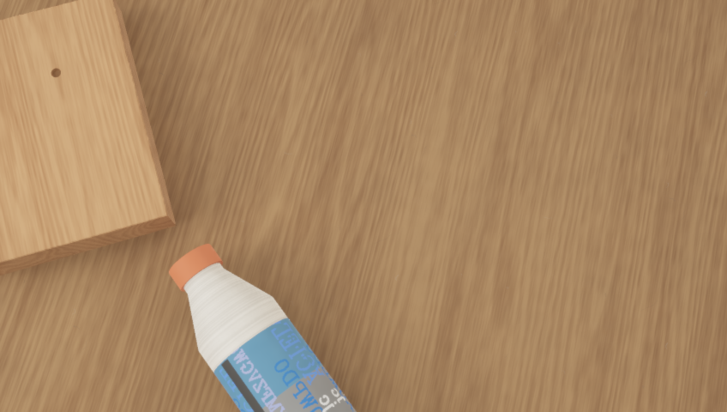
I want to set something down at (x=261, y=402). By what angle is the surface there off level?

~29 deg

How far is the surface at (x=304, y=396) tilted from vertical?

~72 deg

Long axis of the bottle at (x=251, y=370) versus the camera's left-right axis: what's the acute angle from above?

~53 deg

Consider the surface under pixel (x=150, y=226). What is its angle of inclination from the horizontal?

~90 deg

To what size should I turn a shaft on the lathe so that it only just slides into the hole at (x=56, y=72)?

~0.6 cm

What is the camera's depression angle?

~76 deg

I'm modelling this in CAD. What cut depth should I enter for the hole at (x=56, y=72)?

~0.4 cm

